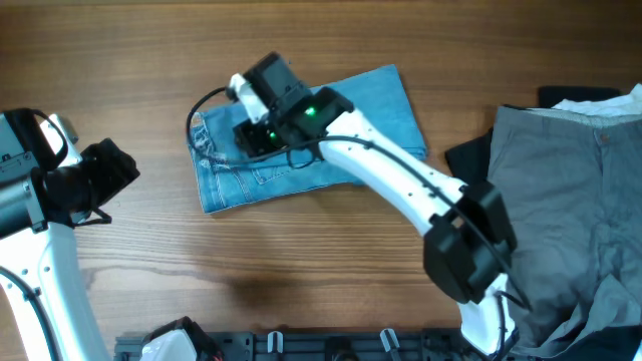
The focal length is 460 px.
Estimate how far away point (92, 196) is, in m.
0.573
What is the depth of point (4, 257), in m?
0.408
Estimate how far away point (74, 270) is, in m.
0.443
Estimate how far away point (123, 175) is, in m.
0.603
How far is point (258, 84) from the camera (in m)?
0.616
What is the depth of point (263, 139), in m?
0.715
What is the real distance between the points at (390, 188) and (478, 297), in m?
0.157
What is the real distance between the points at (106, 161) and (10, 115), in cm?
13.0
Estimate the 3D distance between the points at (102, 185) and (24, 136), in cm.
12.3
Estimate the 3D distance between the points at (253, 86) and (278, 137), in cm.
9.1
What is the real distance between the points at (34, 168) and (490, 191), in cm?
45.2
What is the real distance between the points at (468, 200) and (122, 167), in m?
0.447
